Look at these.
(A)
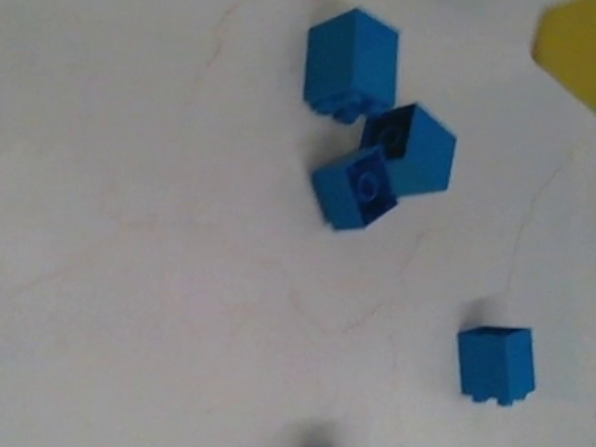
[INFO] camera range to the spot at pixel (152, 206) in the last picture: 9.6 inches
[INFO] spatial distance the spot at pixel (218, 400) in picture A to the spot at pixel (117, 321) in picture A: 2.4 inches
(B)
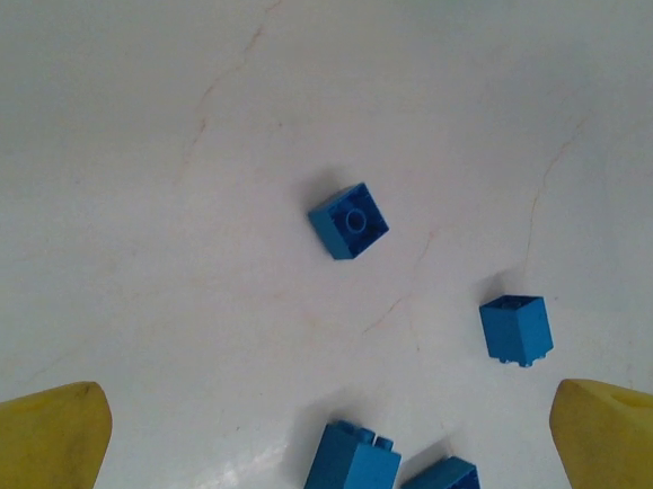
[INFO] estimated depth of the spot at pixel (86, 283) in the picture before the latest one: 8.7 inches
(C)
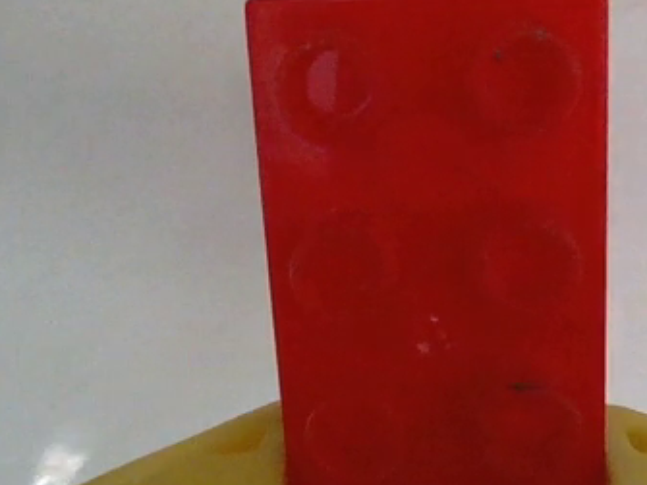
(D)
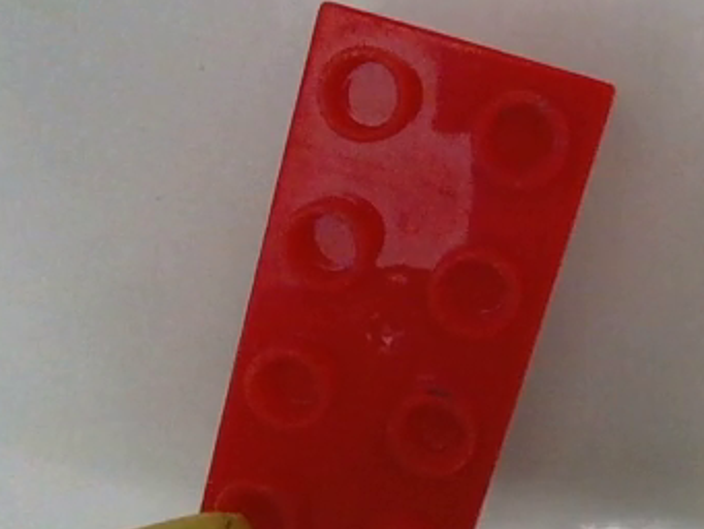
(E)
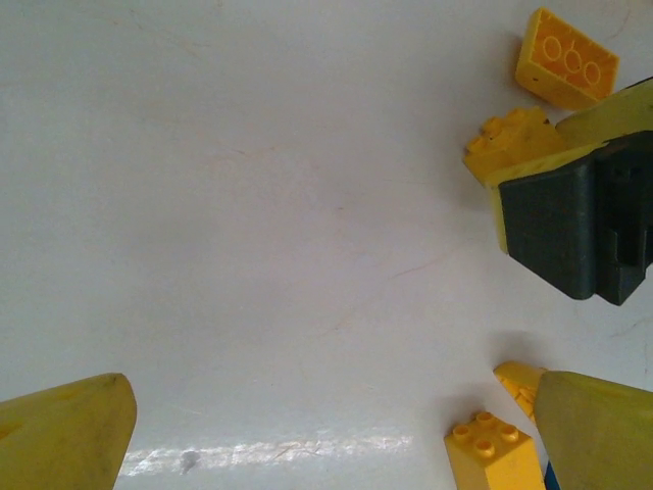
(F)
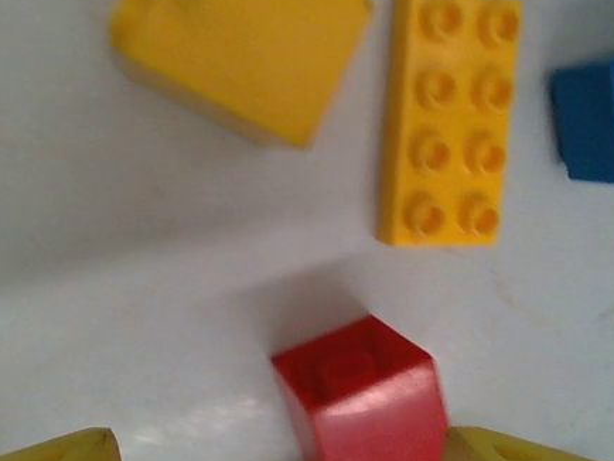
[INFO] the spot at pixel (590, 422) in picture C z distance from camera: 2.7 inches
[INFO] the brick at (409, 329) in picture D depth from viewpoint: 3.4 inches
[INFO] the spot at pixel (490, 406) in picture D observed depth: 3.4 inches
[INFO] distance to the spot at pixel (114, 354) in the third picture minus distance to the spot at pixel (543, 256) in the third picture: 3.7 inches
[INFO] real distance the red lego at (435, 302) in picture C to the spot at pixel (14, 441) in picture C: 4.8 inches
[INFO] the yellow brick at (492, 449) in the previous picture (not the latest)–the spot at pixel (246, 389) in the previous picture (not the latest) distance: 4.8 inches
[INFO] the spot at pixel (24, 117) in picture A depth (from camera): 8.3 inches
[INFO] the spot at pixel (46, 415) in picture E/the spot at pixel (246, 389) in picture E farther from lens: the spot at pixel (246, 389) in picture E
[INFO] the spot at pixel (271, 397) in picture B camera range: 9.3 inches
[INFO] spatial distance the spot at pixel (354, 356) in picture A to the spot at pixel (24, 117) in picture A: 7.7 inches
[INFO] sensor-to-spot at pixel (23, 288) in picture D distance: 4.7 inches
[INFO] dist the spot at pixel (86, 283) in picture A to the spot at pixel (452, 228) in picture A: 9.6 inches
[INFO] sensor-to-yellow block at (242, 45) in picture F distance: 4.0 inches
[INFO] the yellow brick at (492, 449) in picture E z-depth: 7.6 inches
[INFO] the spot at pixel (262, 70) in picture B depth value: 9.6 inches
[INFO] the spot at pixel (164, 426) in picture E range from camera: 6.5 inches
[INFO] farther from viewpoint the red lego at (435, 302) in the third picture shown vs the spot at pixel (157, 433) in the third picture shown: the spot at pixel (157, 433) in the third picture shown
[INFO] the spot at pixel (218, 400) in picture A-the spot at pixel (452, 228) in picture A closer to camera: the spot at pixel (218, 400) in picture A
